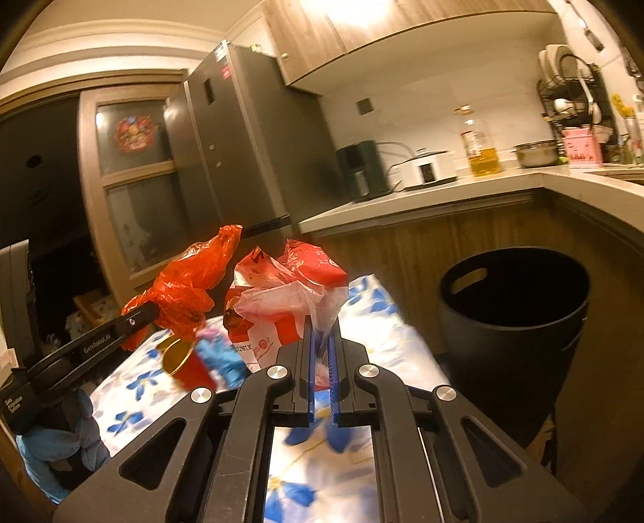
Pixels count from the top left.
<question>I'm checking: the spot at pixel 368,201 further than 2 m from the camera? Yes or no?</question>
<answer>No.</answer>
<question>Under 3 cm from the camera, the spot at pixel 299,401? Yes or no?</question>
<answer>No.</answer>
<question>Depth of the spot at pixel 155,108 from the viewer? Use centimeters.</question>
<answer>Approximately 118.2 cm.</answer>
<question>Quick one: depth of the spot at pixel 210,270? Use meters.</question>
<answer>0.213 m.</answer>
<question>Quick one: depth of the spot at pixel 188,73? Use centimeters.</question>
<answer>Approximately 127.2 cm.</answer>
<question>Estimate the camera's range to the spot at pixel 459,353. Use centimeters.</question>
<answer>I'd estimate 23.9 cm.</answer>
